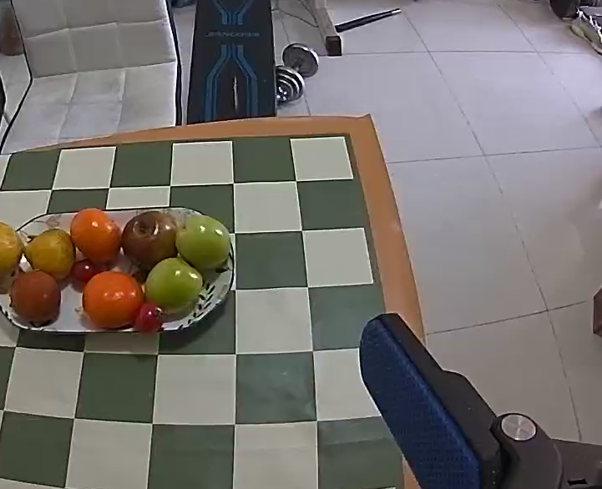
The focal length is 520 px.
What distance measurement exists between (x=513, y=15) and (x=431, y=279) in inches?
64.08

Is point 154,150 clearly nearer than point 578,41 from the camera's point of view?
Yes

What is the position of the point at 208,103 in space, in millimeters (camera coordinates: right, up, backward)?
(-291, 450, -1588)

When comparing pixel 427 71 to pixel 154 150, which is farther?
pixel 427 71

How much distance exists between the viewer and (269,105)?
1602 mm

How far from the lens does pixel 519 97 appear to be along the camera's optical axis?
1895mm

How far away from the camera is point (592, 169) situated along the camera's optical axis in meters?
1.710

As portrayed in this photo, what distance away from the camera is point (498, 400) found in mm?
1239

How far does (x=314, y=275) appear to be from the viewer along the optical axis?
578 millimetres

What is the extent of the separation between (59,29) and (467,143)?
135.9 cm

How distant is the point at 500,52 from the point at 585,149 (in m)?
0.594

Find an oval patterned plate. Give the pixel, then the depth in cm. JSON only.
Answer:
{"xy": [219, 286], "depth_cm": 53.9}

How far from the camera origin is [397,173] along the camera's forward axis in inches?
64.21

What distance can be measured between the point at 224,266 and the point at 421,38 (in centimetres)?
186.4

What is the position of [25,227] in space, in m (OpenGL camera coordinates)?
(-0.324, 0.015, -0.547)

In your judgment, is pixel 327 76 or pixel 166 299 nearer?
pixel 166 299

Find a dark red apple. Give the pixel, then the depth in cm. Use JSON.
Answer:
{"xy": [149, 238], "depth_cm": 51.7}

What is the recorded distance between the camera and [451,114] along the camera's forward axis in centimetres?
180.4

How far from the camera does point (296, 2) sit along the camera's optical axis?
218.6 centimetres
